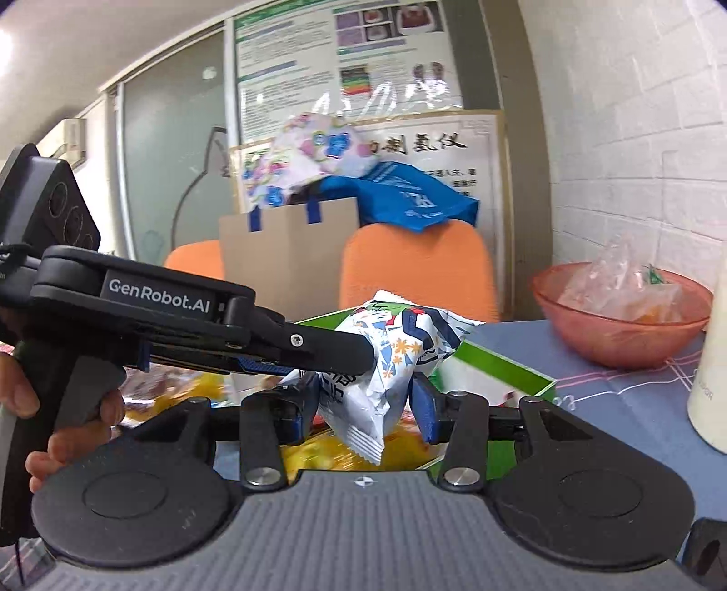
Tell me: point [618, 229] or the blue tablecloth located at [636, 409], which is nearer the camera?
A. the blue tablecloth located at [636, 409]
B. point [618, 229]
A.
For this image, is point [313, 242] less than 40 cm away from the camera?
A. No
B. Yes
A.
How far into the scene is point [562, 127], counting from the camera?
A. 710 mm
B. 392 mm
A.
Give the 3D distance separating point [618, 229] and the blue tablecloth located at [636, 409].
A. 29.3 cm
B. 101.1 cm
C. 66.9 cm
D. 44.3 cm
D.
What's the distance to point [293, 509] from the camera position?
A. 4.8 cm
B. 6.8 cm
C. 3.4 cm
A.
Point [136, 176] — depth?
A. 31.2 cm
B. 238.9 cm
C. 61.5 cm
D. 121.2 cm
D.
